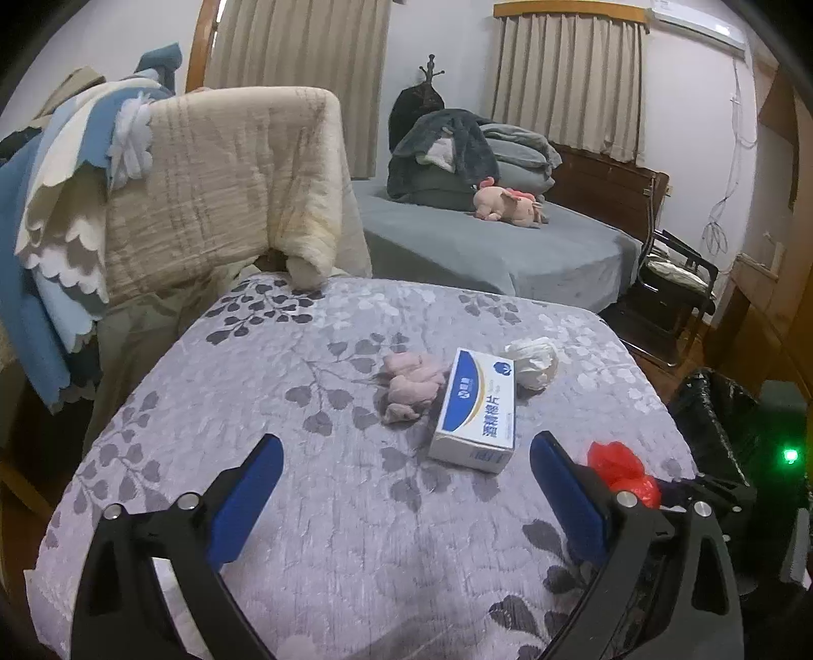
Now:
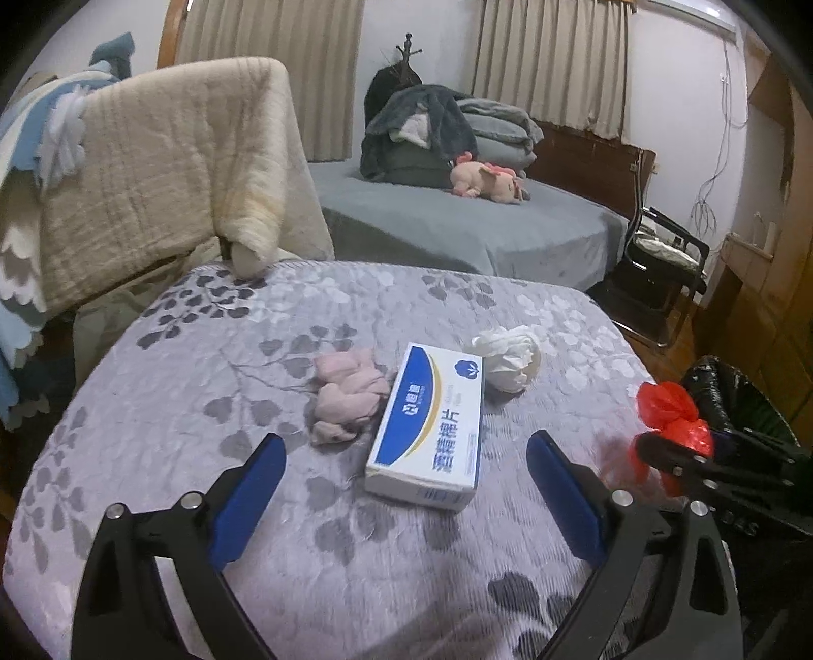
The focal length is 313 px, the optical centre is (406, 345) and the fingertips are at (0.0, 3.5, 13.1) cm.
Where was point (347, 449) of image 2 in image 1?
[411, 427]
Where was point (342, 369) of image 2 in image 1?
[406, 366]
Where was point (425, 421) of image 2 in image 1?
[475, 402]
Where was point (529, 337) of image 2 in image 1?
[549, 345]
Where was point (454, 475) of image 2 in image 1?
[498, 440]
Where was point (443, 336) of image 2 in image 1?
[479, 345]
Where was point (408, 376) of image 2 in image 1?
[460, 372]
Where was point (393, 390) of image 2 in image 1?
[449, 381]
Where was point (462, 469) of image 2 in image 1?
[504, 436]
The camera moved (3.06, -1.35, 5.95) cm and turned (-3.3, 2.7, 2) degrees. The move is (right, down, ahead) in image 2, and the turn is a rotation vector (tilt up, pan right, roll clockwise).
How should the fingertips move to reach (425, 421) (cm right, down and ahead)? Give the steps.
Match in image 1: (475, 402)
Lens distortion: small
With the camera's turn undone = (475, 402) rotated by (3.3, -2.7, -2) degrees = (461, 381)
Disparity in y = 381 − 421 = -40 px
Pixels from centre = 381 − 345 = 36 px
Depth = (focal length × move down − pixels from centre × move ahead) ÷ disparity = (313 × (-1.35) − 36 × 5.95) ÷ (-40) = (-422.55 − 214.2) ÷ (-40) = -636.75 ÷ (-40) = 15.9 cm
Right of the camera = (x − centre x) × depth ÷ focal length = (425 − 406) × 15.9 ÷ 313 = 1.0 cm
Down from the camera = (y − centre y) × depth ÷ focal length = (421 − 345) × 15.9 ÷ 313 = 3.9 cm
From the fingertips = (right, down, depth) − fingertips = (1.0, 3.9, 15.9) − (0.0, 3.5, 13.1) = (1.0, 0.4, 2.8) cm
Between the fingers? no
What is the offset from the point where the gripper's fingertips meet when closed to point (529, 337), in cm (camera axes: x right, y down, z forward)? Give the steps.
Match in image 1: (549, 345)
Lens distortion: too large to triangulate
Depth ≈ 21.0 cm
Right of the camera ≈ 8.7 cm
Down from the camera ≈ -0.6 cm
From the fingertips = (right, down, depth) − fingertips = (8.7, -0.6, 21.0) − (0.0, 3.5, 13.1) = (8.7, -4.1, 7.9) cm
Between the fingers? no
